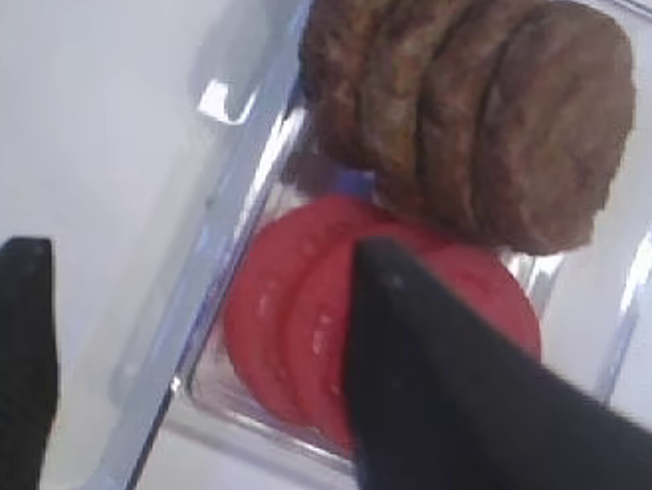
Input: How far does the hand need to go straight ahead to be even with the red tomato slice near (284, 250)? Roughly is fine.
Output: 7 inches
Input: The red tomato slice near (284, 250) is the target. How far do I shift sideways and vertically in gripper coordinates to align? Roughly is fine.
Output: right: 1 inch, down: 4 inches
